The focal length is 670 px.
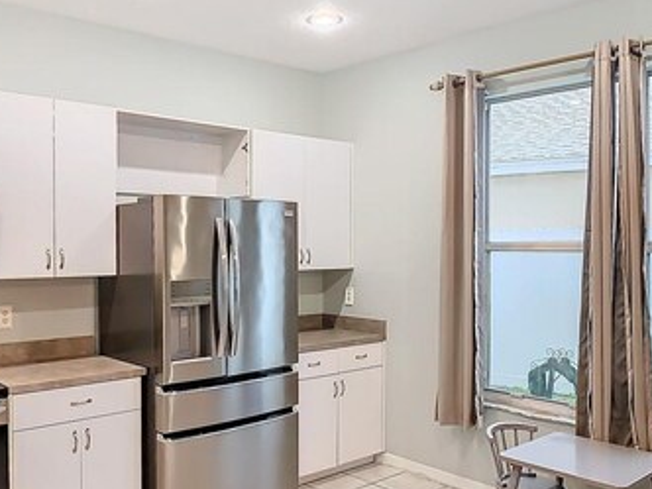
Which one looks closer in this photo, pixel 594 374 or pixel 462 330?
pixel 594 374

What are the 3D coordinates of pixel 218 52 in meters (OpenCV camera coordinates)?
(-0.72, -1.27, 4.44)

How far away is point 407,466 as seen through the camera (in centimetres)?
453

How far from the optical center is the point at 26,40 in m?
3.55

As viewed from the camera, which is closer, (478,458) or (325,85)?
(478,458)

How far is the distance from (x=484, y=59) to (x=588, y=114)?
2.35 feet

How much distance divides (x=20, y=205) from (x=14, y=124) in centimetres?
39

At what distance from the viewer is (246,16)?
3776 mm

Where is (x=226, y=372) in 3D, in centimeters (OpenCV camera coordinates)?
(-54, 69, 354)

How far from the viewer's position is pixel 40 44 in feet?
11.8

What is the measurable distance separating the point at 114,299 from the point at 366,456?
2.07m

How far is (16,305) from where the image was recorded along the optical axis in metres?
3.46

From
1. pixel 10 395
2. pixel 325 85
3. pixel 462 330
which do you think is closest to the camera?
pixel 10 395

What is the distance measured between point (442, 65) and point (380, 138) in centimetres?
65

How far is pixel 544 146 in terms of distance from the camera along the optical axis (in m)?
3.96

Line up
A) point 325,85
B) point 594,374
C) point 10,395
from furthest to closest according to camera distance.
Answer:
point 325,85
point 594,374
point 10,395

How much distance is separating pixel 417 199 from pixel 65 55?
7.60ft

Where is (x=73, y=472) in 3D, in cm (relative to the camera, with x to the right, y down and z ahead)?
(-123, 111, 312)

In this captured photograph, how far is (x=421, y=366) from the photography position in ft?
14.6

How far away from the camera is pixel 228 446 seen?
3.56 m

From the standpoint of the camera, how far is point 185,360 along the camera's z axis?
11.1 feet

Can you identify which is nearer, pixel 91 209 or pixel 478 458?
pixel 91 209

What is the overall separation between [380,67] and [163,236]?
218 cm
